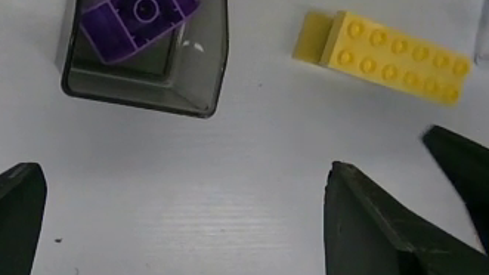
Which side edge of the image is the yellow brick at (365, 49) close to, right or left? Right
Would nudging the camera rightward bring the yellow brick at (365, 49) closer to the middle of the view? Yes
